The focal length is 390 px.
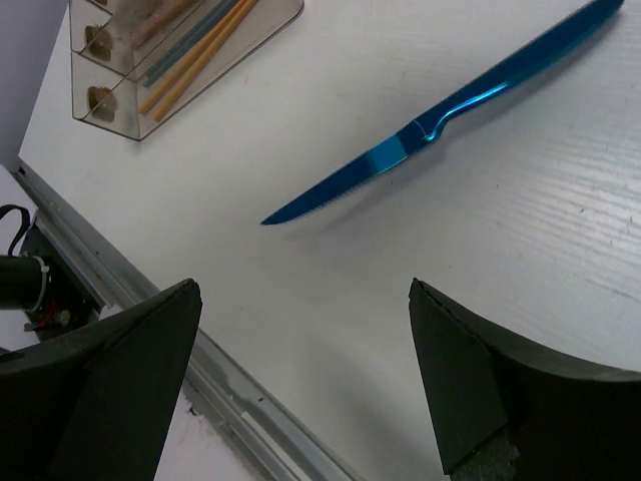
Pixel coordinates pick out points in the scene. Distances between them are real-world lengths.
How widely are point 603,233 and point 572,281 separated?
0.03 metres

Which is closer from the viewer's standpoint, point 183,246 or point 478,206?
point 478,206

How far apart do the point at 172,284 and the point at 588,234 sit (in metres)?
0.31

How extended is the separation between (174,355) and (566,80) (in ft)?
0.72

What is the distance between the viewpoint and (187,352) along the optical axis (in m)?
0.14

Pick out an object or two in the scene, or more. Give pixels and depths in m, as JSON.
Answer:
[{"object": "tray", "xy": [110, 115], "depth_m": 0.392}, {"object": "knife", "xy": [441, 115], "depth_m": 0.219}]

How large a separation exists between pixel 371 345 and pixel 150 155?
0.30 m

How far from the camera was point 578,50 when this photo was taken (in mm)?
194

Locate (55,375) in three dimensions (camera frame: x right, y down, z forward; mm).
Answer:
(-47, 23, 68)

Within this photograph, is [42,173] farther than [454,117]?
Yes

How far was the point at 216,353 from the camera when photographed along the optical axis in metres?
0.31

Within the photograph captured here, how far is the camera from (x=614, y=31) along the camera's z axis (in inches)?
7.35

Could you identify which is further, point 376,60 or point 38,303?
point 38,303

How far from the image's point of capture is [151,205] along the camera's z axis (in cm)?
38.7

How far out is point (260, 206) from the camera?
30.2cm

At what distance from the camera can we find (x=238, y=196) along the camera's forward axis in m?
0.32

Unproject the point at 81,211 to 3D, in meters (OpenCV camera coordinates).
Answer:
(-0.289, -0.042, 0.470)

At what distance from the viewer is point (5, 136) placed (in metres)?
0.62
